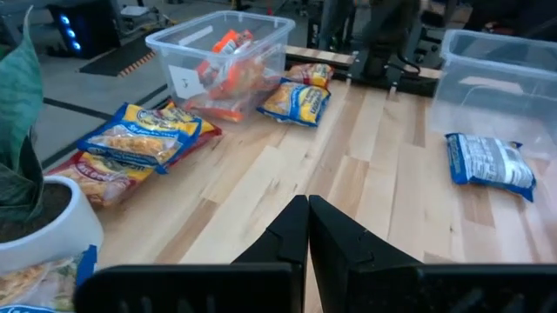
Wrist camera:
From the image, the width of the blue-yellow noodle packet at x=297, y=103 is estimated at 12.1cm.
